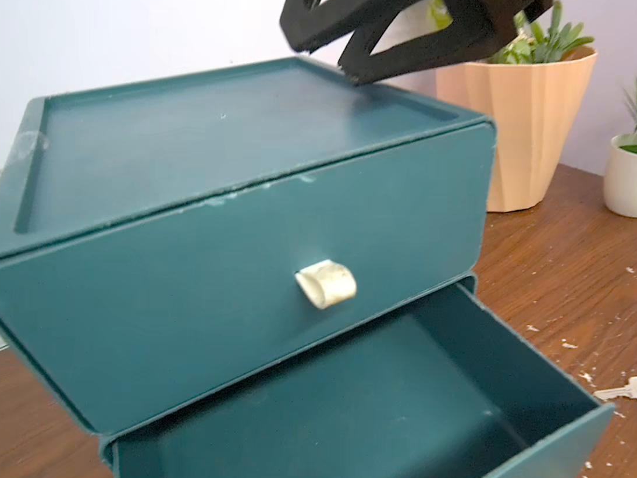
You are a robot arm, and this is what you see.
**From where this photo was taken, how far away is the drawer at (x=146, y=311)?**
5.1 inches.

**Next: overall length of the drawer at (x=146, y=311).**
Maybe 7.2 inches.

